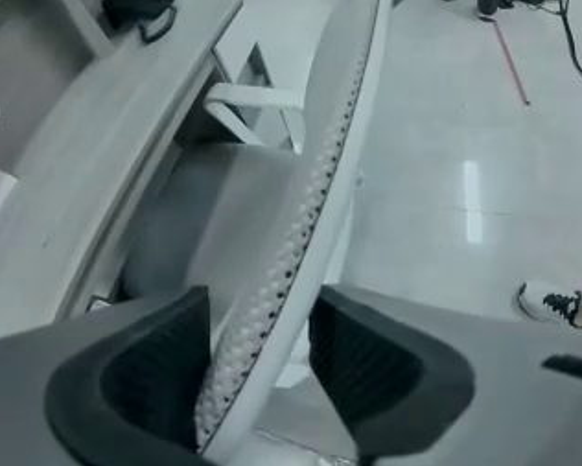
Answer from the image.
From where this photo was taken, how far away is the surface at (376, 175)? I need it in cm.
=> Approximately 102.2 centimetres.
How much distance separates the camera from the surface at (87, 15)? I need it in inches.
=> 15.8 inches from the camera.
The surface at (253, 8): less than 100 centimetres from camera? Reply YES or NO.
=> NO.
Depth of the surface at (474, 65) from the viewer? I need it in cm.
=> Its depth is about 107.8 centimetres.
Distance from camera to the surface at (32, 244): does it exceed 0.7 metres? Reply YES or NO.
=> NO.
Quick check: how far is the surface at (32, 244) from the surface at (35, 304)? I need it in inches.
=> Roughly 4.3 inches in a straight line.
